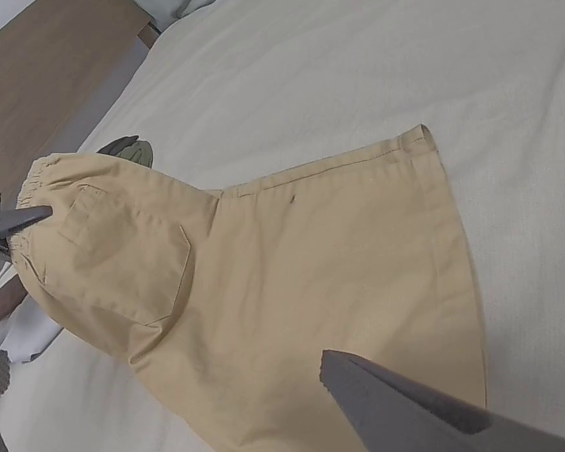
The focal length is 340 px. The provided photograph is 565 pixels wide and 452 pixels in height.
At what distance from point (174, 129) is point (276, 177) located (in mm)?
344

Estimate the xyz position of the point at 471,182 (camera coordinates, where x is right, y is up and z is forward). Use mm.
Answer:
(146, 29, 257)

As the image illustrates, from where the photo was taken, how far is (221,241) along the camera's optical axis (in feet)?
1.145

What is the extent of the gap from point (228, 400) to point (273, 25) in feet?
2.226

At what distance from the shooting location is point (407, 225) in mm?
264

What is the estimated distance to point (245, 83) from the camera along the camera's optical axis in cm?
56.0

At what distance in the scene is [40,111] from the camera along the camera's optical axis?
86.5cm

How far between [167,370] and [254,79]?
18.41 inches

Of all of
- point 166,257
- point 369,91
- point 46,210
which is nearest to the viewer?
point 46,210

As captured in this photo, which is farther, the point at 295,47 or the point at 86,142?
the point at 86,142

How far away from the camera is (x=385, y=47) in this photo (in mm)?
406

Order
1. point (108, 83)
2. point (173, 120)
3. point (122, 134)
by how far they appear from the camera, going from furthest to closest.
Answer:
point (108, 83) → point (122, 134) → point (173, 120)

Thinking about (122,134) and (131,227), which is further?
(122,134)

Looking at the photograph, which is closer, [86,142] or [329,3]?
[329,3]

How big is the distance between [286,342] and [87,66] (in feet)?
4.027

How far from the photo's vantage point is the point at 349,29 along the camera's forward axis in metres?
0.476

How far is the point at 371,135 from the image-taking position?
13.34 inches

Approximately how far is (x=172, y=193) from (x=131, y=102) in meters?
0.719

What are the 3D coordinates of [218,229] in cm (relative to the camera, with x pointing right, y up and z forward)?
(-6.8, -0.4, 36.1)

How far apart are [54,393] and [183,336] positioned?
23.7 cm

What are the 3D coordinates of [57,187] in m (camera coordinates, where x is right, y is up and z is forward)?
(-0.215, 0.034, 0.277)

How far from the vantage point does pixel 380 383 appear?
0.084 meters

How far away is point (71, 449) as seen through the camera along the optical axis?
0.287 m
